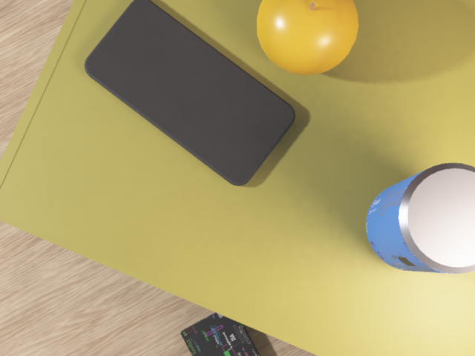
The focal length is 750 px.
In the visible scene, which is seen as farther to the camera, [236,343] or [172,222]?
[236,343]

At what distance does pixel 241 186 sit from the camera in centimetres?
56.5

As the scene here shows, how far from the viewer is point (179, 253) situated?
22.02 inches

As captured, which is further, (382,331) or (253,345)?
(253,345)

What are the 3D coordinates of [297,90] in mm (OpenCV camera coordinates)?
(46, -67, 573)

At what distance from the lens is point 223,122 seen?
0.56 metres

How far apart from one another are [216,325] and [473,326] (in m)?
0.43

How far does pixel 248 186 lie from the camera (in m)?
0.56

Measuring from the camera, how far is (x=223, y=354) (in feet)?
3.04

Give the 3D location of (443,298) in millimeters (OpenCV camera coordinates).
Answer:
(153, 89, 556)

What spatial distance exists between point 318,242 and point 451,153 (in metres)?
0.12

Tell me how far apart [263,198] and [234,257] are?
4.9 centimetres

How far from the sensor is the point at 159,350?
0.95 metres

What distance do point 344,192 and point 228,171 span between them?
8.8cm

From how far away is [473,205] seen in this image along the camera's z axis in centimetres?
44.1

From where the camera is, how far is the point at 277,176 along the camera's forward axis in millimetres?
566

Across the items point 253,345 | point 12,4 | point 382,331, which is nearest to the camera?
point 382,331
